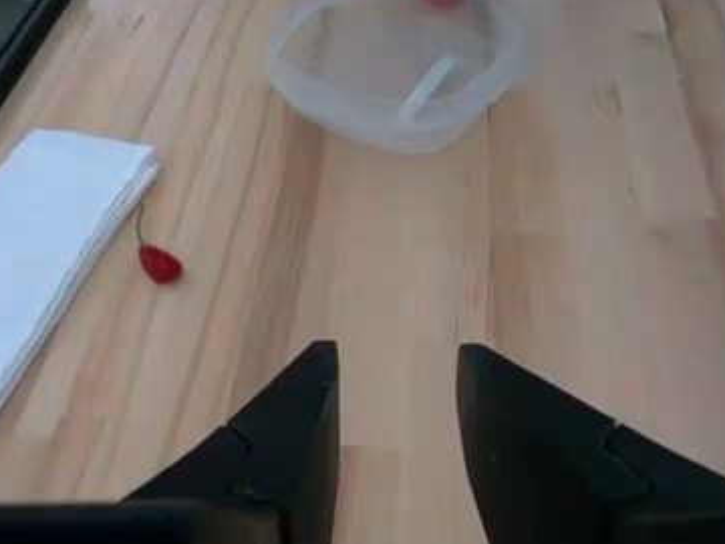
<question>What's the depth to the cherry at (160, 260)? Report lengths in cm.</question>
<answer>39.1 centimetres.</answer>
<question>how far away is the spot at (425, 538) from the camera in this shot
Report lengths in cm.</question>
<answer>29.5 centimetres.</answer>
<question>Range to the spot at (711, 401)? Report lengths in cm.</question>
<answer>32.5 centimetres.</answer>
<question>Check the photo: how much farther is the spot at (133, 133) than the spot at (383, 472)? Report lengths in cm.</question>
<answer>16.5 centimetres.</answer>
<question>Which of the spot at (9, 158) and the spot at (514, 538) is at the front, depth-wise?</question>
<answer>The spot at (514, 538).</answer>
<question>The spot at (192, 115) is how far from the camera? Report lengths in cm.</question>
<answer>48.7 centimetres.</answer>
